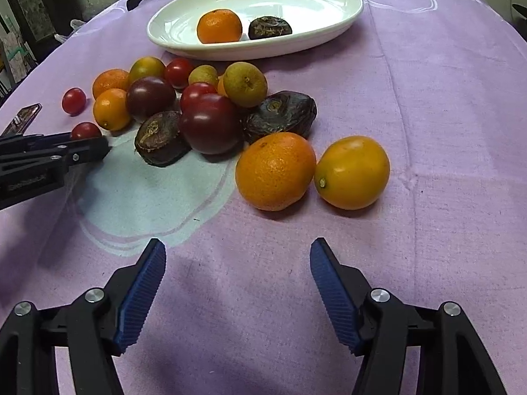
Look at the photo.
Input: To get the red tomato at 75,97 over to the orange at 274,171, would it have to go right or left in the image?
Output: Right
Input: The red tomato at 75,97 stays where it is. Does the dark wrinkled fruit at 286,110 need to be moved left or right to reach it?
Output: Left
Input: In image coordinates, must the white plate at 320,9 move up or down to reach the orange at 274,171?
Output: Down
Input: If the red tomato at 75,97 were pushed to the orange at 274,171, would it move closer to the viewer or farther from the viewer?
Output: Closer
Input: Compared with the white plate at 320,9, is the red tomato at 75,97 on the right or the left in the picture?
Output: Left
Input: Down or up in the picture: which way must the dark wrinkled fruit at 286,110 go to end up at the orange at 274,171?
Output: Down
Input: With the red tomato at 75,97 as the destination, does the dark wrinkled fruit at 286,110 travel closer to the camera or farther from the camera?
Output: Farther
